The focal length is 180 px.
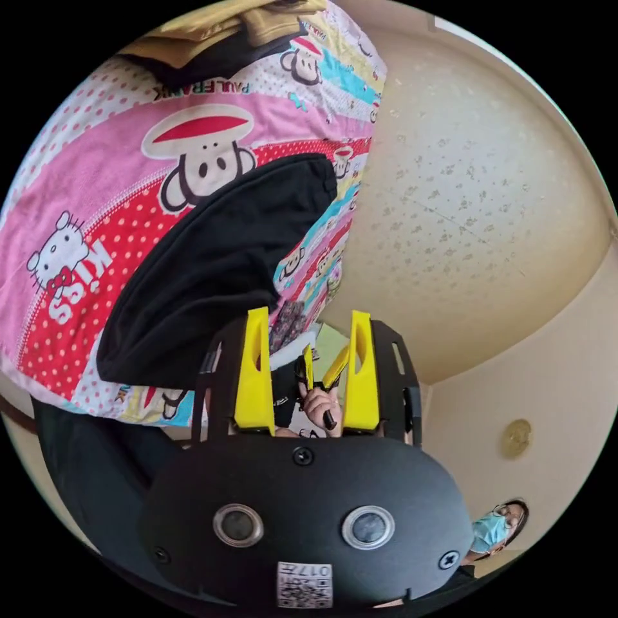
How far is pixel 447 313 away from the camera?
2.006 m

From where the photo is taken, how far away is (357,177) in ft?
3.846

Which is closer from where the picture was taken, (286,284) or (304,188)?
(304,188)

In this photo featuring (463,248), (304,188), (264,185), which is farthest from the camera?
(463,248)

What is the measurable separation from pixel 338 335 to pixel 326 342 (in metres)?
0.313

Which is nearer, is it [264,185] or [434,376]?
[264,185]

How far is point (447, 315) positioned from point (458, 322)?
0.223m

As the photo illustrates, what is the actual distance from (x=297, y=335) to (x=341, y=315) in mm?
2042

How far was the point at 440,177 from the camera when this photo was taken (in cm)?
99.1

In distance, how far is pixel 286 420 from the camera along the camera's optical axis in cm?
110.7

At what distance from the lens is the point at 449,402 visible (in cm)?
269.3

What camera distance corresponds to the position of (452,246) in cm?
137.7

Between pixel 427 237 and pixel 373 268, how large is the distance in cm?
74.2

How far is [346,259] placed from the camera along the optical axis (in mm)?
2119

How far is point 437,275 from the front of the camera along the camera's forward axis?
5.608 ft

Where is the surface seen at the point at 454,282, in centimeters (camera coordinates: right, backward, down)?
(159.7, -165.2, -37.9)

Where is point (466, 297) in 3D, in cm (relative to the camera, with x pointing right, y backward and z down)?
(183.8, -169.2, -21.8)

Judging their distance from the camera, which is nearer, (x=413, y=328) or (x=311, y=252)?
(x=311, y=252)

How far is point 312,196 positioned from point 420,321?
2.409 metres

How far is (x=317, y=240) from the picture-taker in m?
1.109

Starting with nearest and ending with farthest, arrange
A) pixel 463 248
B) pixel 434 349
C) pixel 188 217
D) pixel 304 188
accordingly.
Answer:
pixel 188 217 < pixel 304 188 < pixel 463 248 < pixel 434 349

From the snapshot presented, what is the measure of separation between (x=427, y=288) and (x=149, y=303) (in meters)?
2.366

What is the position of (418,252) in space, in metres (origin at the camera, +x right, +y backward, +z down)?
(1.100, -1.632, -0.658)
